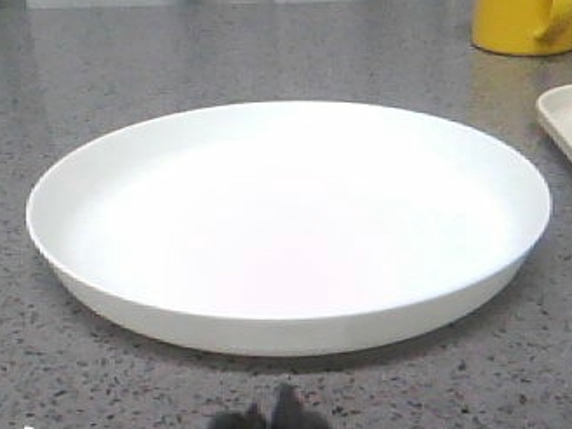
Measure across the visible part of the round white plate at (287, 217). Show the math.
Real size ~ 17.0 cm
Opposite edges: (26, 229), (546, 229)
Size in the image = 546 - 26 = 520 px
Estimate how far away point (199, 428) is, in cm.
22.4
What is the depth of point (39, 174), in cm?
38.8
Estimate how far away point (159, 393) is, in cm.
23.8
